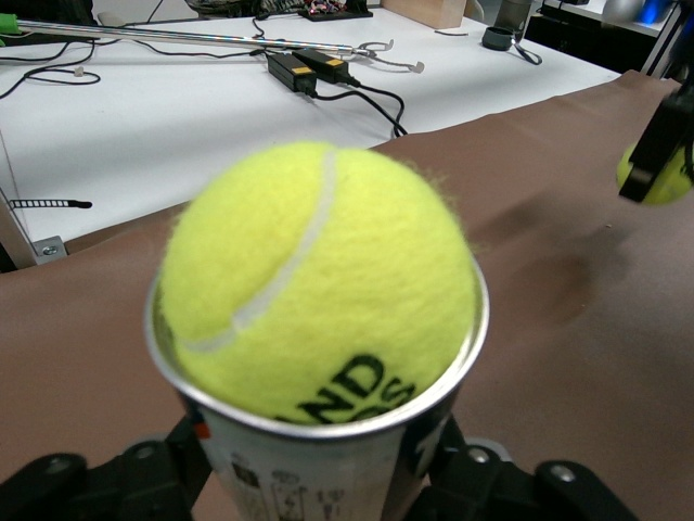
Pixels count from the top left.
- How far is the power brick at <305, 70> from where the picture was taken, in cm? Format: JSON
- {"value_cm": 70.8}
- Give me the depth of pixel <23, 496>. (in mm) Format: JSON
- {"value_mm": 91}
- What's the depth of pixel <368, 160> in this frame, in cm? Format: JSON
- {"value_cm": 8.6}
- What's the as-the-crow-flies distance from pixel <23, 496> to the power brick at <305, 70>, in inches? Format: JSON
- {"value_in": 28.5}
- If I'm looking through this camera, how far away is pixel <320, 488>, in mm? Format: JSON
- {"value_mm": 91}
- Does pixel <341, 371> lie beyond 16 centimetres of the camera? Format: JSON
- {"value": false}
